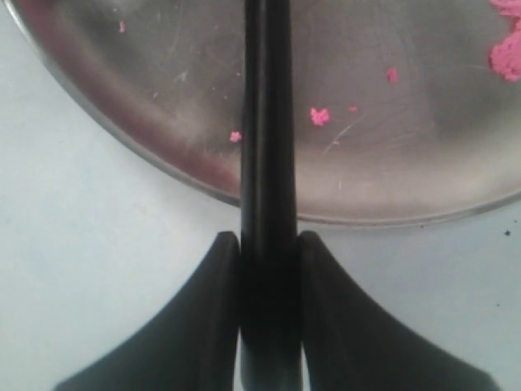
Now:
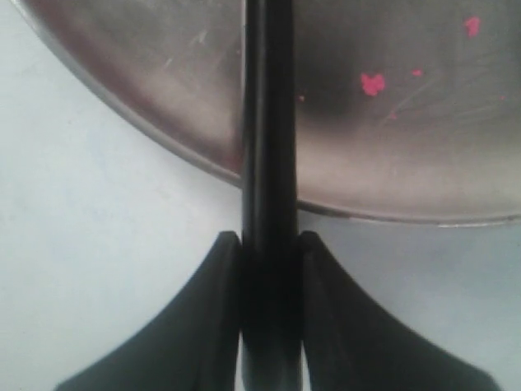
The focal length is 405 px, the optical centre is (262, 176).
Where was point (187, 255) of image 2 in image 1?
[152, 272]
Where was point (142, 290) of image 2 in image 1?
[108, 306]
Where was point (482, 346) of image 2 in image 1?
hidden
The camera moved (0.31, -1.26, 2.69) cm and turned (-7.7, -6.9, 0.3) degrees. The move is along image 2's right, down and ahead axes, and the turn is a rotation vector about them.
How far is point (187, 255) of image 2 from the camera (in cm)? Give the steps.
Match in image 1: (152, 272)
Lens distortion: small
With the camera's turn undone = (152, 272) rotated by (7.7, 6.9, -0.3) degrees = (205, 215)
Shift in y = 215 - 255 = -40 px
Pixels from centre = 215 - 176 = 39 px
Depth = (focal length * move down - pixels from centre * move ahead) / shift = (405 * (-1.26) - 39 * 2.69) / (-40) = (-510.3 - 104.91) / (-40) = -615.21 / (-40) = 15.4 cm
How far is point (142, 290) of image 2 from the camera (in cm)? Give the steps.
Match in image 1: (108, 306)
Lens distortion: small
With the camera's turn undone = (108, 306) rotated by (7.7, 6.9, -0.3) degrees = (166, 245)
Shift in y = 245 - 290 = -45 px
Pixels from centre = 245 - 176 = 69 px
Depth = (focal length * move down - pixels from centre * move ahead) / shift = (405 * (-1.26) - 69 * 2.69) / (-45) = (-510.3 - 185.61) / (-45) = -695.91 / (-45) = 15.5 cm
